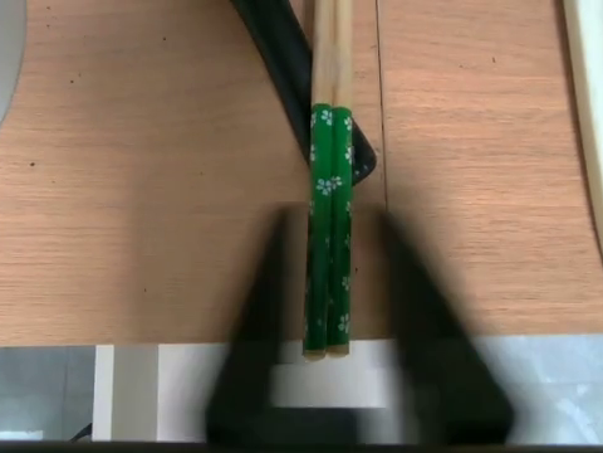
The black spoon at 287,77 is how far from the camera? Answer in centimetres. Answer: It's about 16.2 centimetres away.
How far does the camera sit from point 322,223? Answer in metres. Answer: Somewhere near 0.131 metres.
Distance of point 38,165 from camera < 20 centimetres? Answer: yes
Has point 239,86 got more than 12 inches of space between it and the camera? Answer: no
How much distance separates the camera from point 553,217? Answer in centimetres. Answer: That's 16.6 centimetres.
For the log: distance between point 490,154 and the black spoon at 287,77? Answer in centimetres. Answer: ~8.9 centimetres
